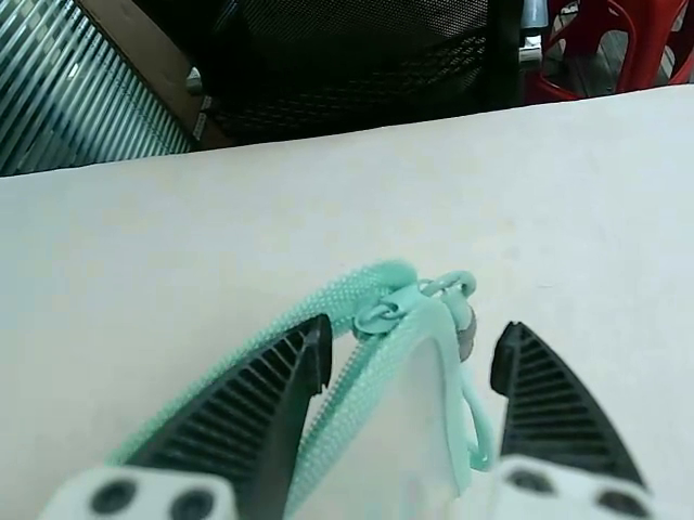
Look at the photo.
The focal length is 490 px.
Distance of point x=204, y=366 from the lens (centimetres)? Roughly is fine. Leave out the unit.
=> 31
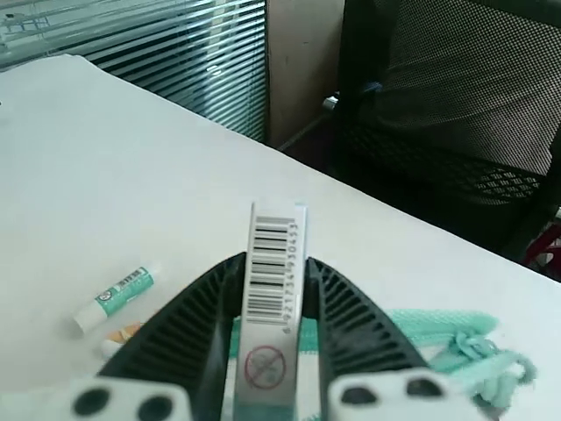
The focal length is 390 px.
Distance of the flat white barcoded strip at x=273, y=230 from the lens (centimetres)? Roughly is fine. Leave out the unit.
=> 12
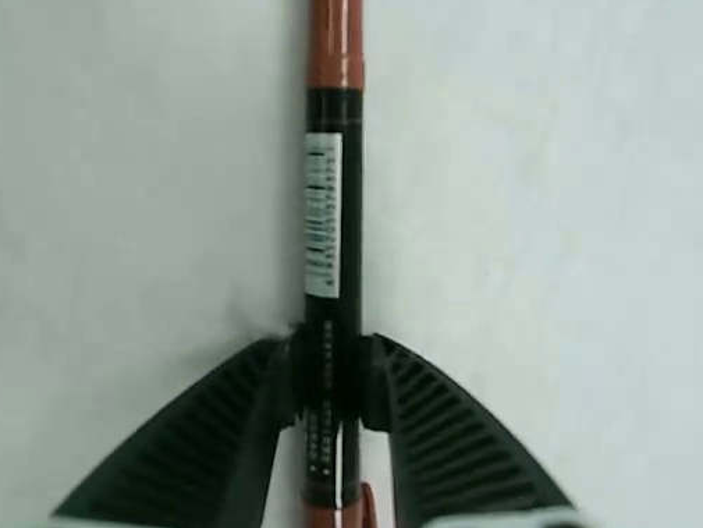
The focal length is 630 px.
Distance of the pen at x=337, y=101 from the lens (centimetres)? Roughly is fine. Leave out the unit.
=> 12
